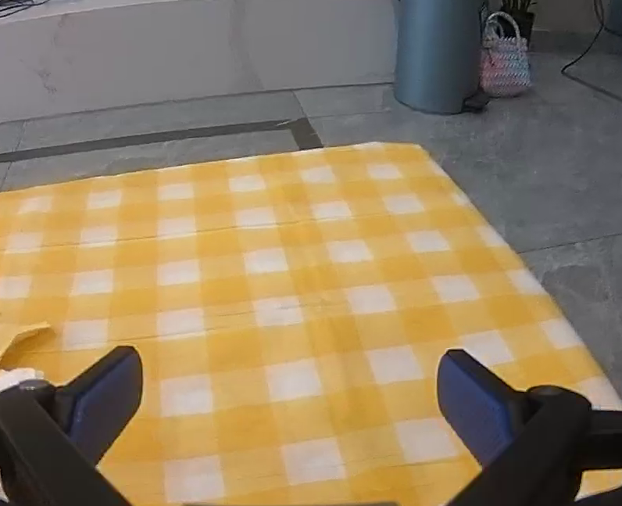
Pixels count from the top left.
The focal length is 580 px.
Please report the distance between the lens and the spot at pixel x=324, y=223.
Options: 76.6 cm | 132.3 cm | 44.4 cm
44.4 cm
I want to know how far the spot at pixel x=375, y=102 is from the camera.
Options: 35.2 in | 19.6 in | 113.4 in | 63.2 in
63.2 in
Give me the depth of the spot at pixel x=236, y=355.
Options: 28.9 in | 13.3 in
13.3 in
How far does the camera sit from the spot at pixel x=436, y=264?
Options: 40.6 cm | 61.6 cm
40.6 cm
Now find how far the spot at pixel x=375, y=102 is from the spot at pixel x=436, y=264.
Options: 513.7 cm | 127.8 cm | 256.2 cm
127.8 cm
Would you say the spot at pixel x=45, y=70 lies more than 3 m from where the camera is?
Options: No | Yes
No
